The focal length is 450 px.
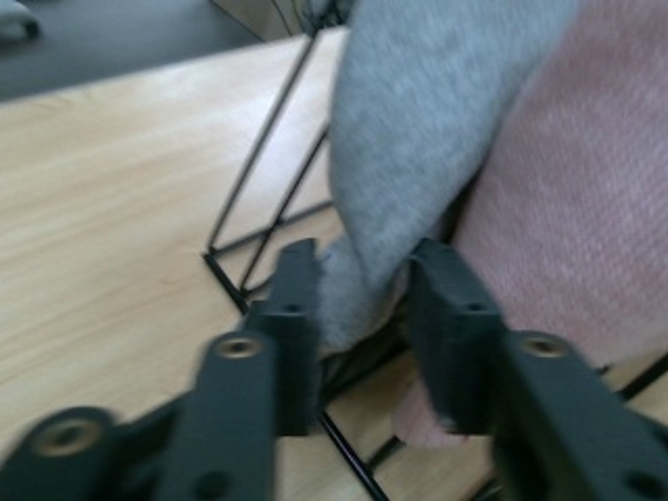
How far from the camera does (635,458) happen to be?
0.05 m

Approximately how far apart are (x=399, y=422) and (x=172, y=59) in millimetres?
1593

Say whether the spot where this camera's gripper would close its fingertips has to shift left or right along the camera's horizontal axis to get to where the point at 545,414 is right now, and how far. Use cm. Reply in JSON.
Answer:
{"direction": "right", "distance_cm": 2.1}

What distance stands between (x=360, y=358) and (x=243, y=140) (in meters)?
0.17

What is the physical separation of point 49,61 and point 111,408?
1563mm

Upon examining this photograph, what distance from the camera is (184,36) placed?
1.58m

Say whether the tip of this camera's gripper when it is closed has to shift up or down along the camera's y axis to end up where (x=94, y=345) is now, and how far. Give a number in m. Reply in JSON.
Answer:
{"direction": "down", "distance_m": 0.033}

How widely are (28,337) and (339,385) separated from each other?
0.13 metres

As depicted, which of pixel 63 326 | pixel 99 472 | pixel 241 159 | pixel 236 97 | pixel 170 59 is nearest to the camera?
pixel 99 472

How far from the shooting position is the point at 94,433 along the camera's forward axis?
0.06m

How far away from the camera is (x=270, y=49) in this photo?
38.5cm

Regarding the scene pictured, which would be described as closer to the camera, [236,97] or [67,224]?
[67,224]

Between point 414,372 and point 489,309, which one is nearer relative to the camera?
point 489,309

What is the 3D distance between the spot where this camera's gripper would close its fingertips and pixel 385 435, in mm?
99

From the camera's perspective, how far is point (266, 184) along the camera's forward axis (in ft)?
0.89

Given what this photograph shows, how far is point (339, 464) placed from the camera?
17.4cm

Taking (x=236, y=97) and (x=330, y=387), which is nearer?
(x=330, y=387)

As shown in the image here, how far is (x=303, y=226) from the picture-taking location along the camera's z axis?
0.25 metres

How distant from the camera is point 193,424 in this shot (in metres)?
0.06

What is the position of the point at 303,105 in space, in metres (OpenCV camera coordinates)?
(-0.023, -0.107, 0.334)

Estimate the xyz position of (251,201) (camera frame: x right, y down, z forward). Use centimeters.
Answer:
(-4.8, -2.8, 26.1)

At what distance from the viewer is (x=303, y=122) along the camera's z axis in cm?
32.1

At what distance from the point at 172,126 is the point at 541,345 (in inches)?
11.06

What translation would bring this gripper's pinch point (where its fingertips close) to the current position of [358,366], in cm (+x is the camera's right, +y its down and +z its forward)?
(0.5, 4.4, 8.9)

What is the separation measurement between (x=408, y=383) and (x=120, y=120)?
24.3cm

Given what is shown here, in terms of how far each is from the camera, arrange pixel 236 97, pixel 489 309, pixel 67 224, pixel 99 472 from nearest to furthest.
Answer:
pixel 99 472, pixel 489 309, pixel 67 224, pixel 236 97

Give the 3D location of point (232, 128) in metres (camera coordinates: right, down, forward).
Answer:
(-0.069, -0.083, 0.304)
